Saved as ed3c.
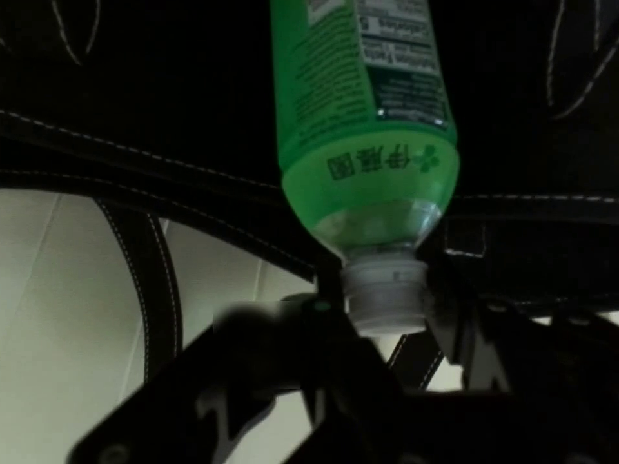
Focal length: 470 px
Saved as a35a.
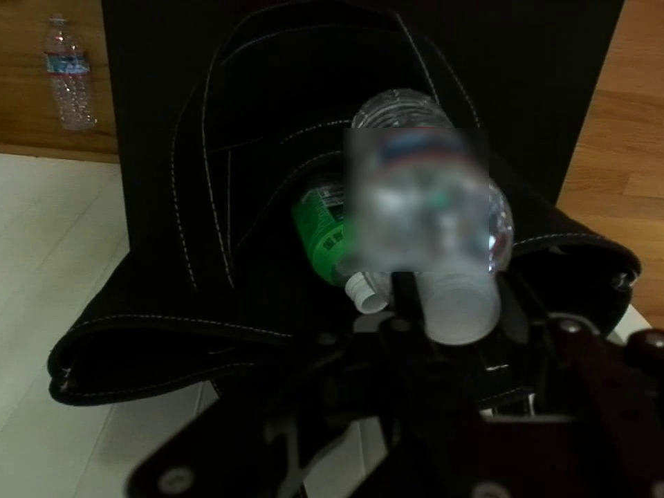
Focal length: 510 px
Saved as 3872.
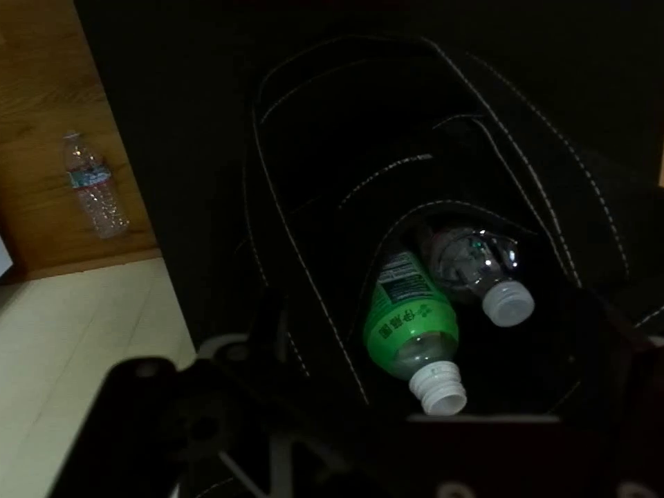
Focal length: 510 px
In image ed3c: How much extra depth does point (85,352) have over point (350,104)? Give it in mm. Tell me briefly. By about 171 millimetres.
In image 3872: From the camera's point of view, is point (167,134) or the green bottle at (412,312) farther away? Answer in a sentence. Point (167,134) is more distant.
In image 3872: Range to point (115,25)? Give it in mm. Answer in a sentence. The depth is 445 millimetres.
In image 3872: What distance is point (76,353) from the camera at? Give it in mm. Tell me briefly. 723 millimetres, roughly.
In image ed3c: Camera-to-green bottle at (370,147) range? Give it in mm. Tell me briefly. Estimated at 144 millimetres.
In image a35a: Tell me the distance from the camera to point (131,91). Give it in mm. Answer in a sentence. The camera is 566 millimetres from point (131,91).
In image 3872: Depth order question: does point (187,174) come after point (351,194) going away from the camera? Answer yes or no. Yes.
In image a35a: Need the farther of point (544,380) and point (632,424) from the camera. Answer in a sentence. That's point (544,380).
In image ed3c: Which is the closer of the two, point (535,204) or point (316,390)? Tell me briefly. Going with point (316,390).
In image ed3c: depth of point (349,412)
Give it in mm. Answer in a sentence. I'd say 83 millimetres.
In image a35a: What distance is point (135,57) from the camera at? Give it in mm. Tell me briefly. Approximately 549 millimetres.
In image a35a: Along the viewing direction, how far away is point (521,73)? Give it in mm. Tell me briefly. 565 millimetres from the camera.
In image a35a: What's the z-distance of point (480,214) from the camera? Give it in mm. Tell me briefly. Approximately 177 millimetres.
